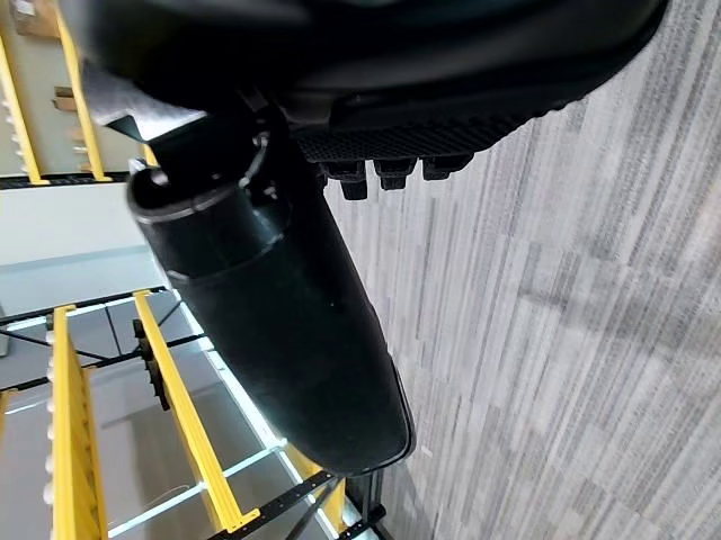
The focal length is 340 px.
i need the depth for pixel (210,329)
It's 76 millimeters away.

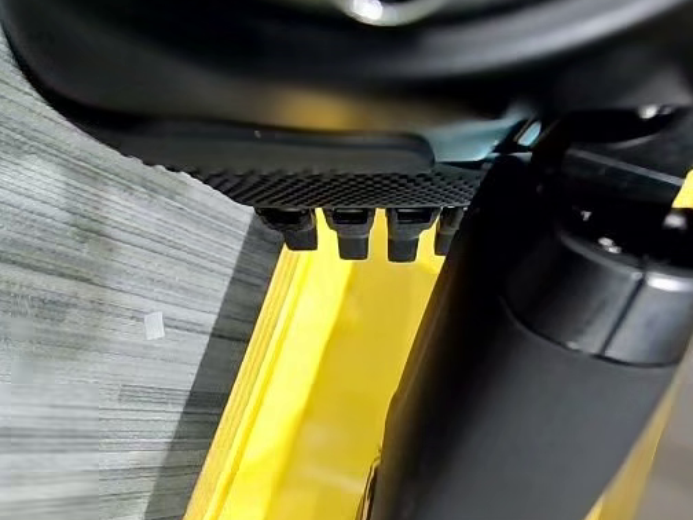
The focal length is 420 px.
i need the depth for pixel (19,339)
It's 538 millimeters away.

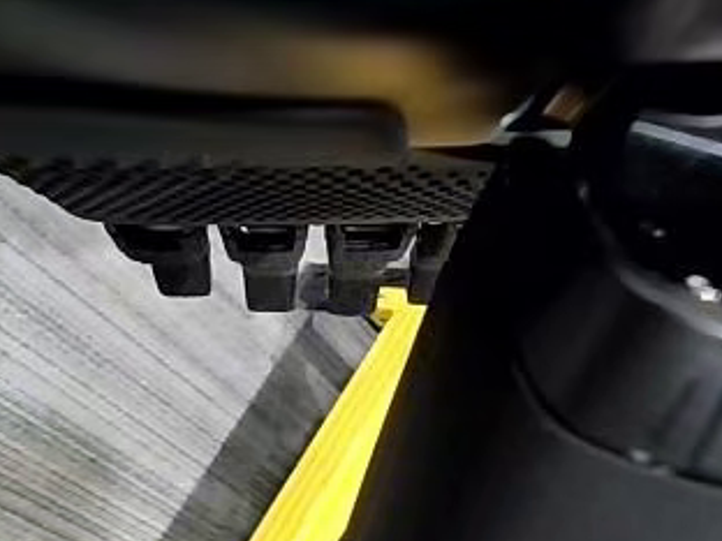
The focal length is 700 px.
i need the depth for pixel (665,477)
It's 63 millimeters away.

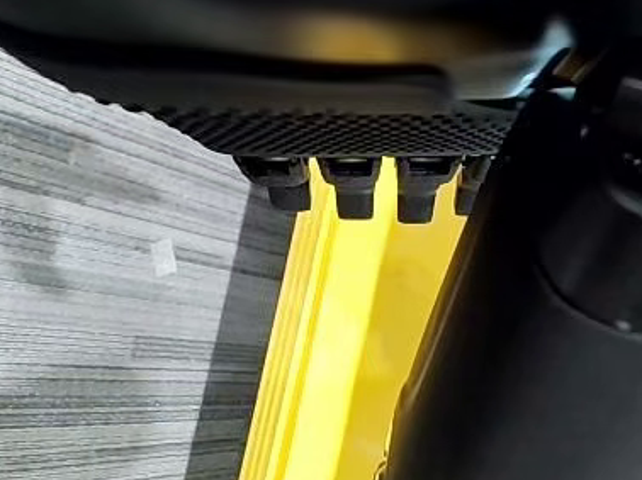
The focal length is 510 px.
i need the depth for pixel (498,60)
It's 59 millimeters away.

